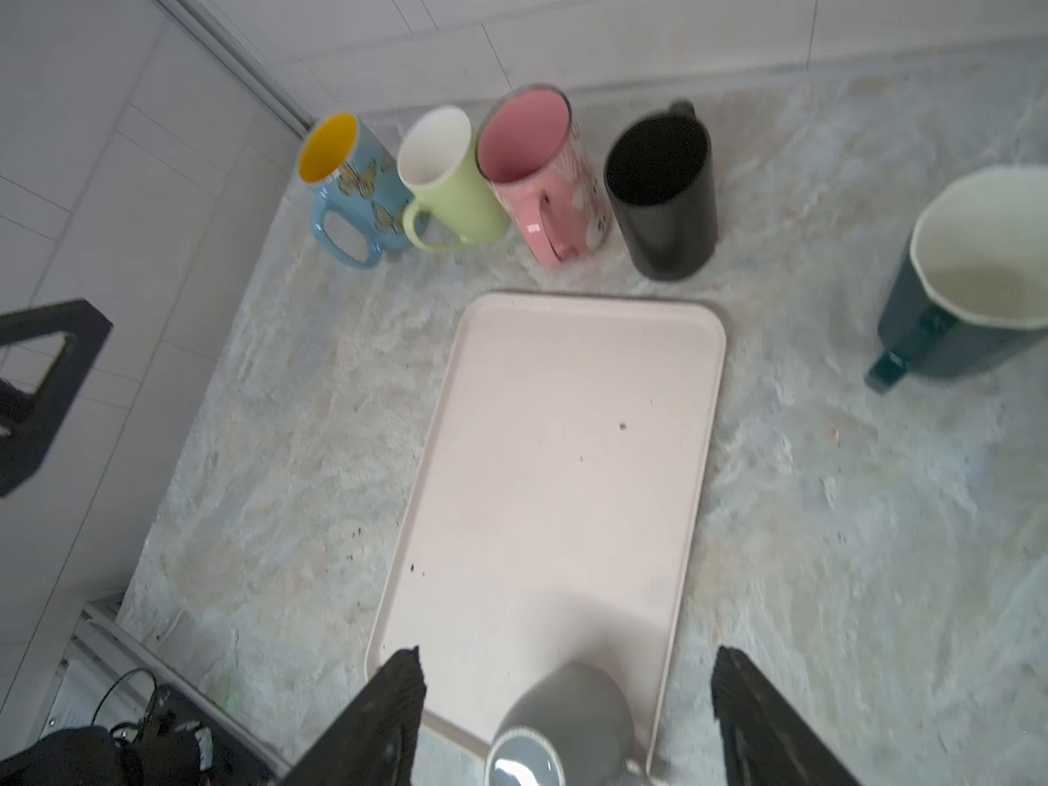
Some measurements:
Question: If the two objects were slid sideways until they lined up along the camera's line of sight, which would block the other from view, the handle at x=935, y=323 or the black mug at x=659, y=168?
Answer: The handle

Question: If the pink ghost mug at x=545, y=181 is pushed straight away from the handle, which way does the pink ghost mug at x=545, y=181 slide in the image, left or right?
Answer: Left

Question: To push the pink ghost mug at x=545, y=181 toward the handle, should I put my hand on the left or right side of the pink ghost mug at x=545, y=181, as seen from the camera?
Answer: Left

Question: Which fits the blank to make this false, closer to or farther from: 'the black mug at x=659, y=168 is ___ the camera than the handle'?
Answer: Closer to

